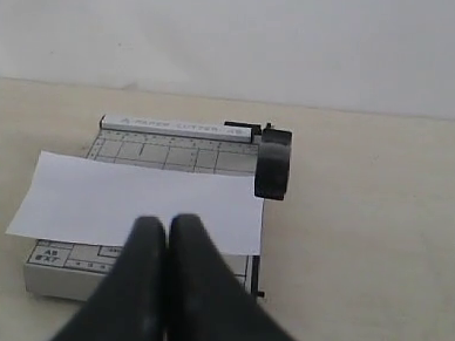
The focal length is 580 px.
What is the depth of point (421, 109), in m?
0.703
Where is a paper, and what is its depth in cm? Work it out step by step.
Position in the image: (80, 202)
Opposite edges: (27, 194), (261, 218)
Size in the image = sqrt((261 - 27)^2 + (218 - 194)^2) = 235 px
True size ≈ 20.9 cm
Depth = focal length * true size / size in the image = 580 * 20.9 / 235 = 51.6 cm
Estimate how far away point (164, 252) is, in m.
0.099
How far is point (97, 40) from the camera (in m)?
0.753
